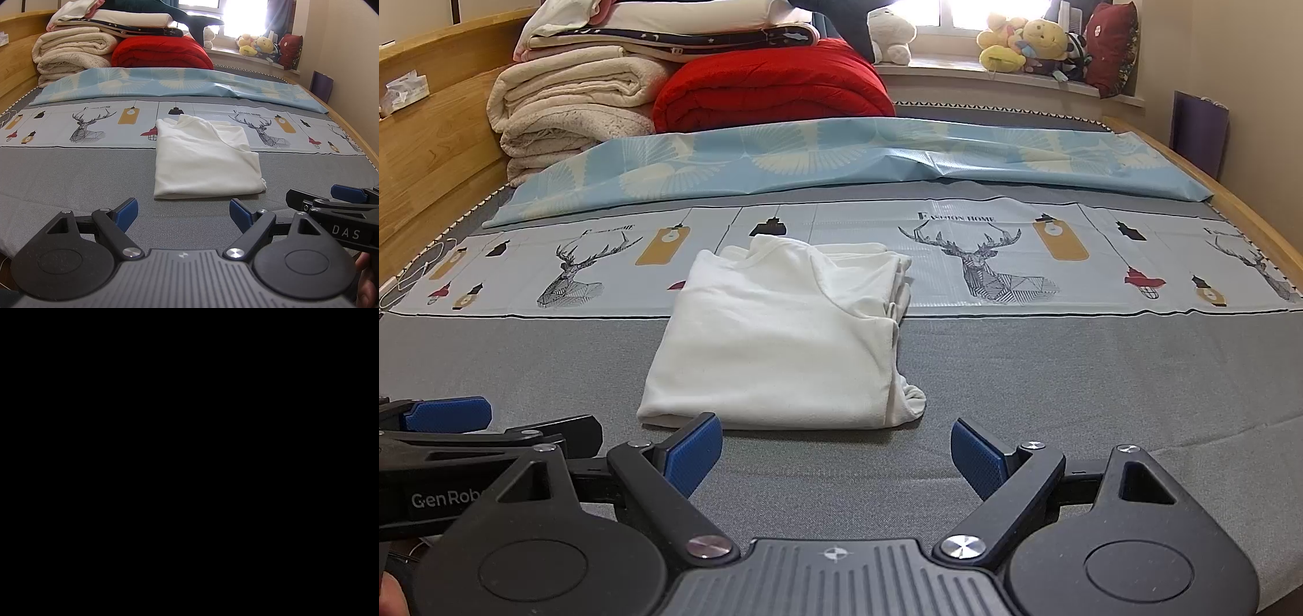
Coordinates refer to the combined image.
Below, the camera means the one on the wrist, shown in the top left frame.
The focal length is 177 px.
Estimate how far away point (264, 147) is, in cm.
51.2
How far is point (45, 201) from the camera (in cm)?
29.5
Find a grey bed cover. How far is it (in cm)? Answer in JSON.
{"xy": [71, 175], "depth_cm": 36.3}
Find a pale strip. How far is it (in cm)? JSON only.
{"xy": [95, 126], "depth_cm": 53.1}
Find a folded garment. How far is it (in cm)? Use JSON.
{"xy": [203, 161], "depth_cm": 38.0}
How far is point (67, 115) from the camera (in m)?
0.58
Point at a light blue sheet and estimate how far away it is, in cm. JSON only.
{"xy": [166, 83], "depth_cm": 80.3}
